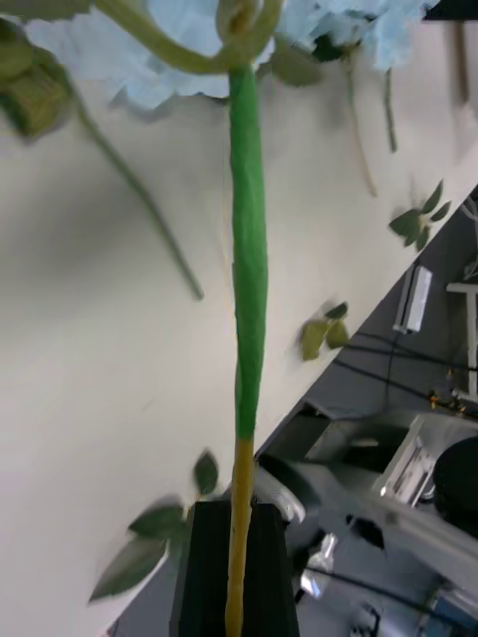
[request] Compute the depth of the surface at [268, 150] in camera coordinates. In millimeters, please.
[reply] Approximately 393 mm.
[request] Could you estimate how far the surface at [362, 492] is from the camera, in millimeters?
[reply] Approximately 491 mm.
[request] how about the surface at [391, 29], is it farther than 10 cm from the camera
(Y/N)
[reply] Y.
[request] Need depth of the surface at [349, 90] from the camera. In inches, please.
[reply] Approximately 18.4 in.
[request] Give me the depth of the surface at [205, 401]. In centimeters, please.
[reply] Approximately 38.8 cm.
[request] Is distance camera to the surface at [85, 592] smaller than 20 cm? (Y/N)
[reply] N.
